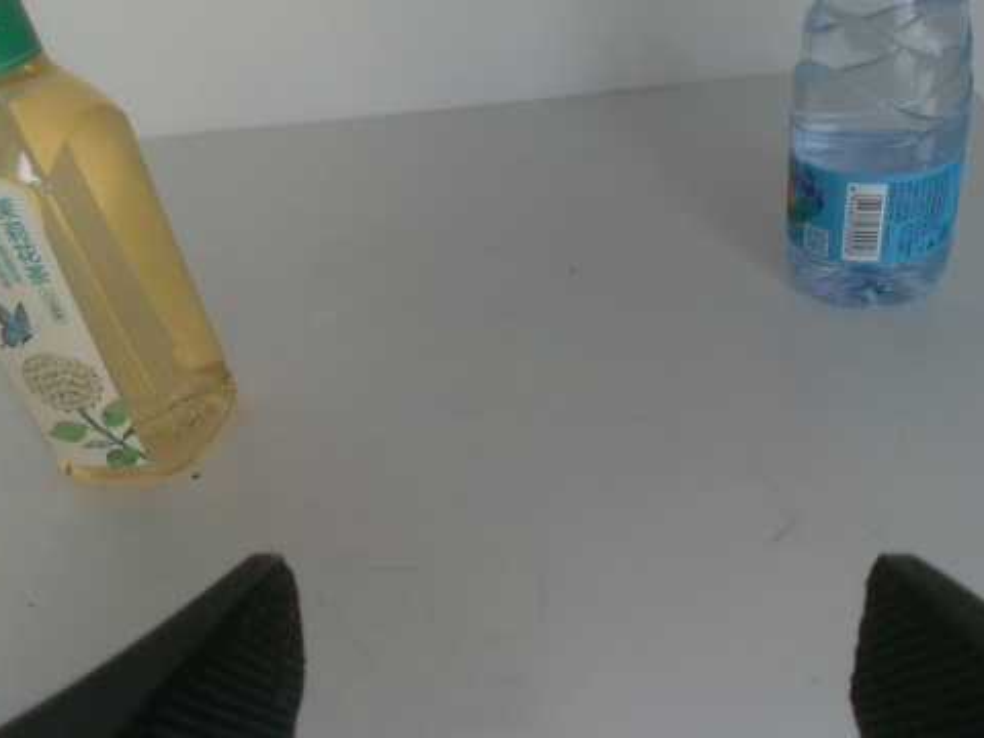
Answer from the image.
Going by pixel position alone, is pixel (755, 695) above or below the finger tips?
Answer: below
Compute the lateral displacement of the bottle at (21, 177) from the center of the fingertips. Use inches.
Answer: left 6.2
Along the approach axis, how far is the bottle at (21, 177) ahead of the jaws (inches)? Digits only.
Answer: 6.9
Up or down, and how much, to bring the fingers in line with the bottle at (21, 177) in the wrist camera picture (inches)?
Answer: up 1.1
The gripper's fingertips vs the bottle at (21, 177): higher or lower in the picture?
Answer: lower
